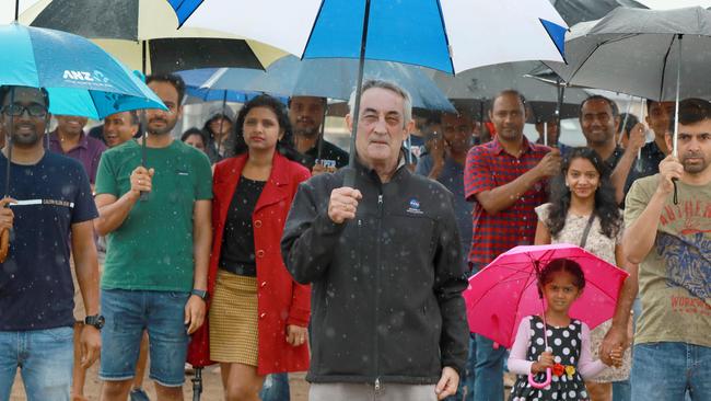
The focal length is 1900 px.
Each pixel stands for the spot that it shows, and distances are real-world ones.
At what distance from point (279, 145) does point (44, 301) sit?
291 centimetres

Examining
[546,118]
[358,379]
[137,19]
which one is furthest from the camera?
[546,118]

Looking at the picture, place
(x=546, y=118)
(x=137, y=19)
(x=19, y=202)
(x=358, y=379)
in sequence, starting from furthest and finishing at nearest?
1. (x=546, y=118)
2. (x=137, y=19)
3. (x=19, y=202)
4. (x=358, y=379)

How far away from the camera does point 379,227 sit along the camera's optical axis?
837cm

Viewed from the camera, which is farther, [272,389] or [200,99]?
[200,99]

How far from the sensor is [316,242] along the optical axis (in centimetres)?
794

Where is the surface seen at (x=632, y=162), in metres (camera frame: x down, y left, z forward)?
(-0.26, -1.88, 12.90)

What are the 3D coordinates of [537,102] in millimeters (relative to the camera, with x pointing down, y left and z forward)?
(-975, -1814, 18954)

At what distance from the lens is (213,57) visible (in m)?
13.1

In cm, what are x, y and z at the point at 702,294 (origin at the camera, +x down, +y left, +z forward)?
(49, -181, 993)

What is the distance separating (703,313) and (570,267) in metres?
1.26

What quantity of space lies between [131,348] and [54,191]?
2.11 metres

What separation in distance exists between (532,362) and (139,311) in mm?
2531

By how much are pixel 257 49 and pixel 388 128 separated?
16.0ft

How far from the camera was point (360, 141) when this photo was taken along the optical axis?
28.0 ft

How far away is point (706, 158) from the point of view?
10.1 meters

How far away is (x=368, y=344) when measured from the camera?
327 inches

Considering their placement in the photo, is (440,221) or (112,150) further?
(112,150)

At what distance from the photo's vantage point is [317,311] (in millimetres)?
8486

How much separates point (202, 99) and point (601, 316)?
430 inches

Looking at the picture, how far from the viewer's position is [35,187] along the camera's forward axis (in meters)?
9.92

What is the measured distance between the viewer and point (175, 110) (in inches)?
487
